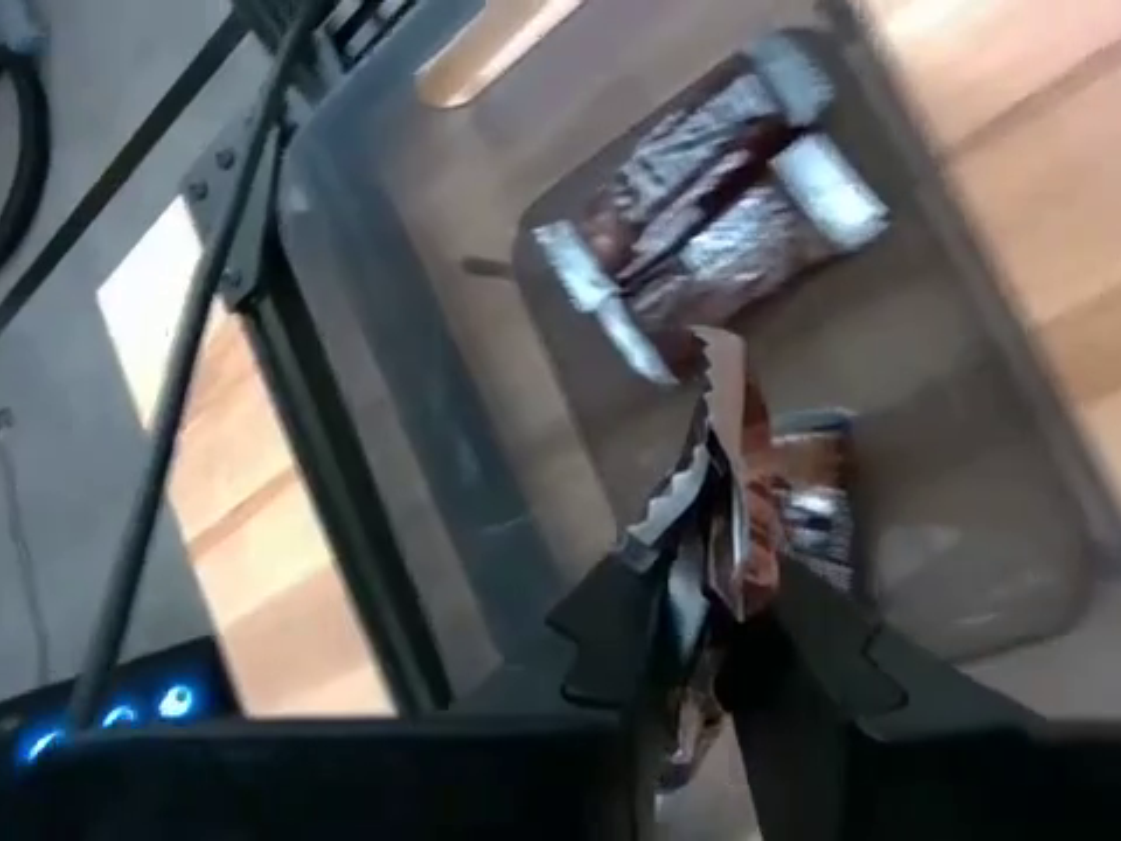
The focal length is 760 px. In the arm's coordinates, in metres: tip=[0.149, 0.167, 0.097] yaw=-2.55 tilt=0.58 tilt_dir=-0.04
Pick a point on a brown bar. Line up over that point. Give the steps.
Brown bar: at (734, 501)
Where the gripper would land: (843, 494)
Error right in the picture ≈ 0.014 m (measured parallel to the ground, though from here the point appears left of the landing spot)
Error up in the picture ≈ 0.011 m
Picture right, in the arm's axes = (cos(yaw), sin(yaw)) = (cos(-2.55), sin(-2.55)) = (-0.830, -0.558)
Picture up, in the arm's axes = (-sin(yaw), cos(yaw)) = (0.558, -0.830)
Move = error right · picture right + error up · picture up = 0.014 · (-0.830, -0.558) + 0.011 · (0.558, -0.830) = (-0.005, -0.017) m
Target = tip + move = (0.149, 0.167) + (-0.005, -0.017) = (0.144, 0.150) m
Distance to move = √((-0.005)² + (-0.017)²) = 0.018 m
Lined up before moving (within 0.02 m)? 0.018 < 0.02, so yes
